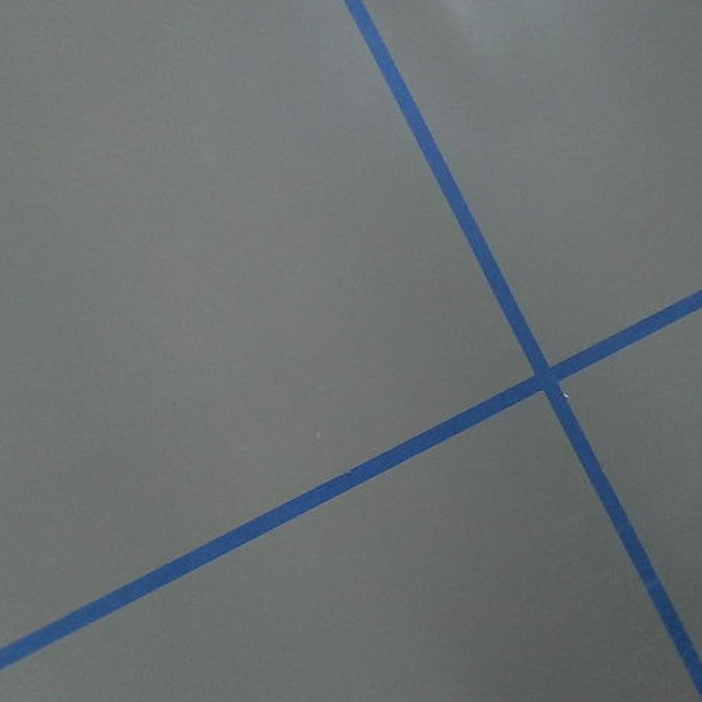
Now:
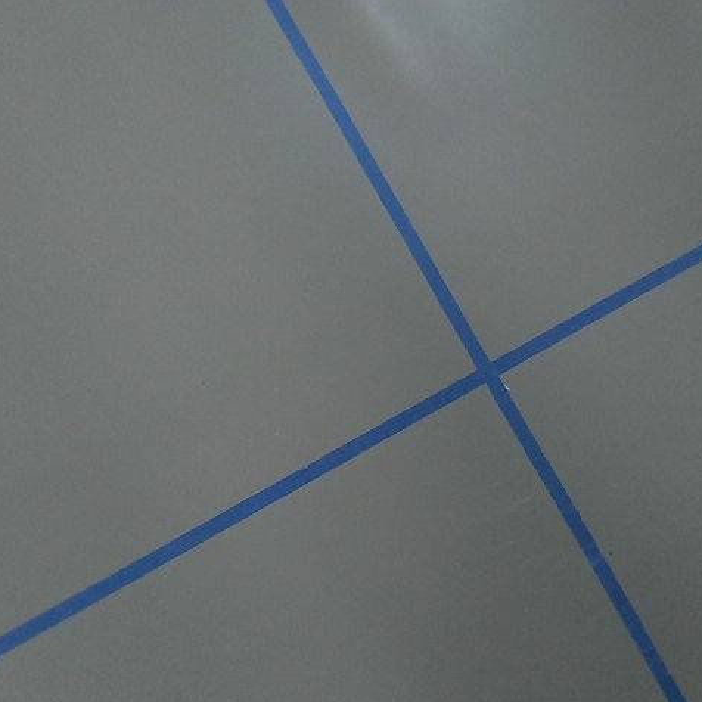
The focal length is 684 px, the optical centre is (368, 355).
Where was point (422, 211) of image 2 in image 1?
[483, 200]
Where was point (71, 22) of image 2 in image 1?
out of view
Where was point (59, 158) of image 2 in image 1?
[92, 125]
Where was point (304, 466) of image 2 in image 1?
[347, 471]
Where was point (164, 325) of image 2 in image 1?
[202, 313]
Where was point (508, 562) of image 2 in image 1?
[558, 581]
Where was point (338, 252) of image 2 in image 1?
[391, 241]
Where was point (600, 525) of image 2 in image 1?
[658, 546]
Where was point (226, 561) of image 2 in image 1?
[261, 568]
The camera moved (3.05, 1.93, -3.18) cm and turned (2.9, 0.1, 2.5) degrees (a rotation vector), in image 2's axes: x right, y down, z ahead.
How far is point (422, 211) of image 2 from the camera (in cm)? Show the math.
Same point in image 1: (483, 200)
Lens distortion: small
Without the rotation = (483, 200) rotated by (-2.9, -0.1, -2.5) degrees = (475, 231)
Parallax in x = 475 − 422 = 53 px
Pixels from centre = 475 − 368 = 107 px
Depth = (focal length × move right − pixels from centre × move ahead) / parallax = (684 × 3.05 − 107 × (-3.18)) / 53 = (2086.2 − (-340.26)) / 53 = 2426.46 / 53 = 45.8 cm
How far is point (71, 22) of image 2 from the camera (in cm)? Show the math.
Same point in image 1: out of view, so can't triangulate
Estimated depth ≈ 46.4 cm
